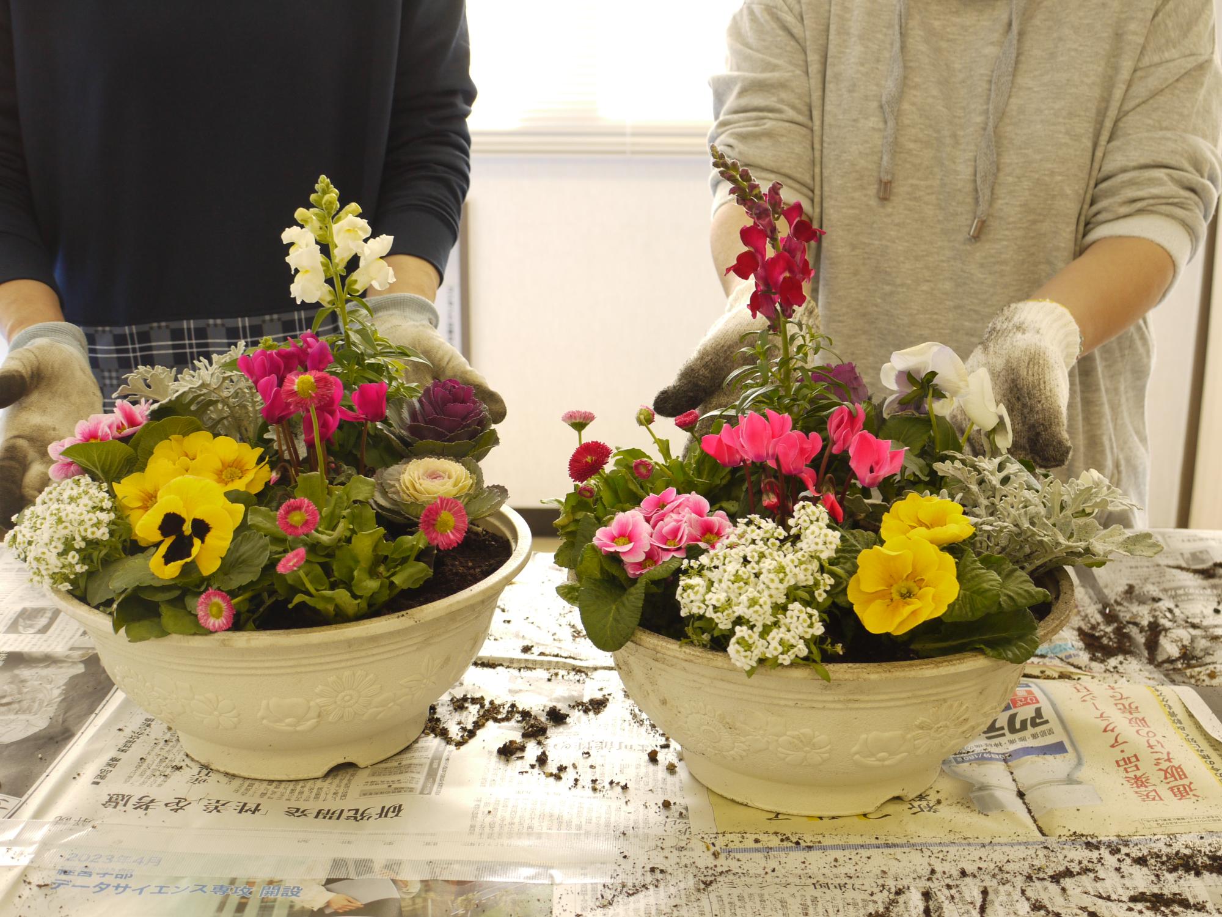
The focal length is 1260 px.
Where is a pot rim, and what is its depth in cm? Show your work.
Pixel: (348, 627)
Edges: (73, 616), (524, 565)
Size in the image = √((524 - 73)² + (616 - 565)²) = 454 px
Actual size ≈ 31.3 cm
Distance from the camera = focal length × actual size / size in the image = 1260 × 31.3 / 454 = 86.9 cm
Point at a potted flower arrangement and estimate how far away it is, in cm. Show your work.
Pixel: (823, 555)
Edges: (735, 164), (872, 804)
Size in the image = √((872 - 735)² + (804 - 164)²) = 654 px
Actual size ≈ 43.8 cm
Distance from the camera = focal length × actual size / size in the image = 1260 × 43.8 / 654 = 84.4 cm
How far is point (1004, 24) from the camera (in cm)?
136.6
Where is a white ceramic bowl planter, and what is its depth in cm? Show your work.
Pixel: (307, 677)
Edges: (142, 707), (482, 640)
Size in the image = √((482 - 142)² + (707 - 640)²) = 347 px
Actual size ≈ 24.3 cm
Distance from the camera = focal length × actual size / size in the image = 1260 × 24.3 / 347 = 88.2 cm
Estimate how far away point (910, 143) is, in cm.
141.9
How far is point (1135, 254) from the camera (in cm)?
127.4
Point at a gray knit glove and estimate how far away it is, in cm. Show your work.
Pixel: (1032, 375)
Edges: (1024, 301), (1042, 467)
Size in the image = √((1042 - 1024)² + (467 - 301)²) = 167 px
Actual size ≈ 14.5 cm
Distance from the camera = focal length × actual size / size in the image = 1260 × 14.5 / 167 = 109.4 cm
